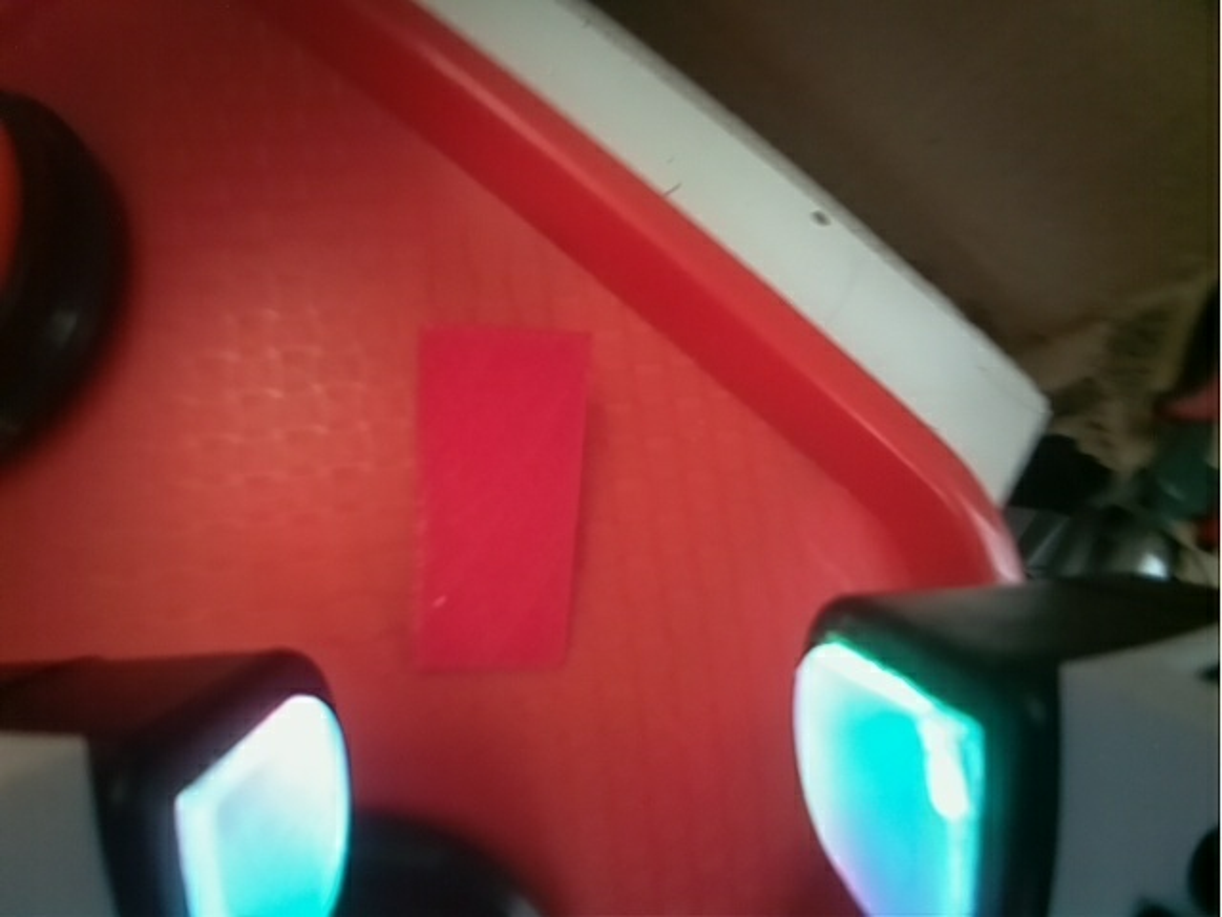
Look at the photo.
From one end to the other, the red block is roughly 0.07 metres.
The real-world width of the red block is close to 0.03 metres.
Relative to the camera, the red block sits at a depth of 0.12 metres.
